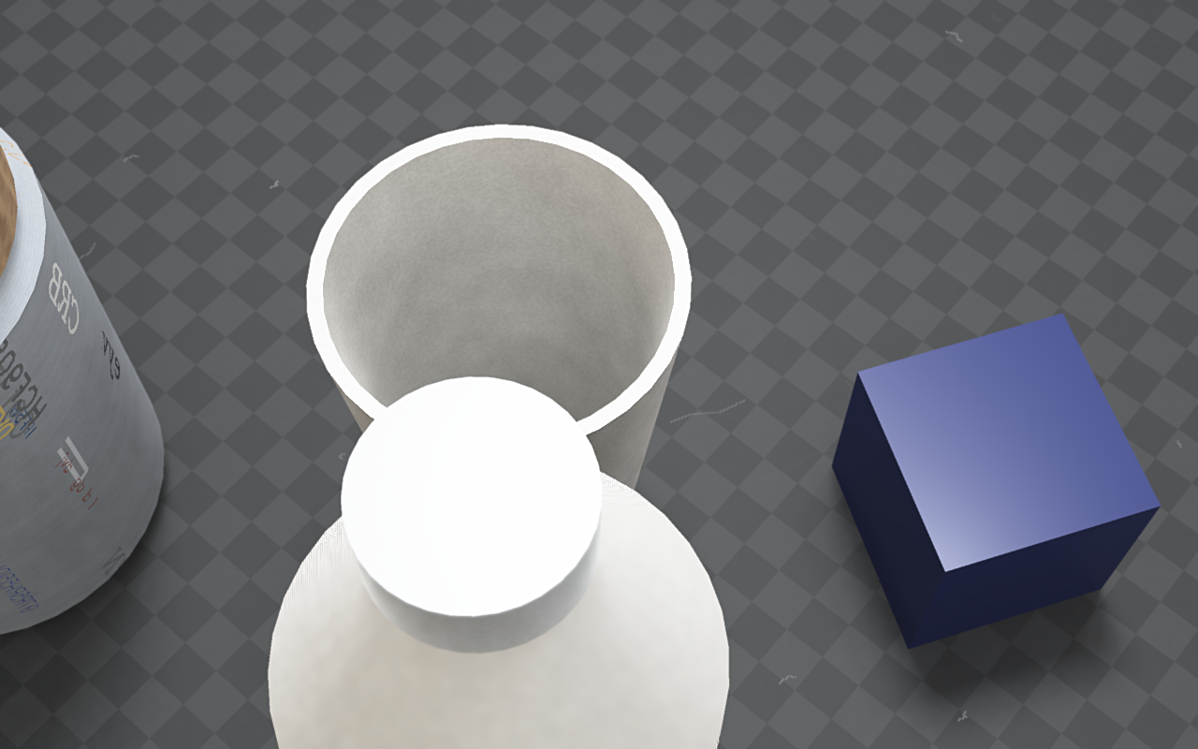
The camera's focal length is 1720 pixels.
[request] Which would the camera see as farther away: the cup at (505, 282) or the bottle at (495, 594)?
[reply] the cup
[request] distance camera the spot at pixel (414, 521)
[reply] about 0.197m
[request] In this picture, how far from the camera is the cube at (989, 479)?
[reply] about 0.363m
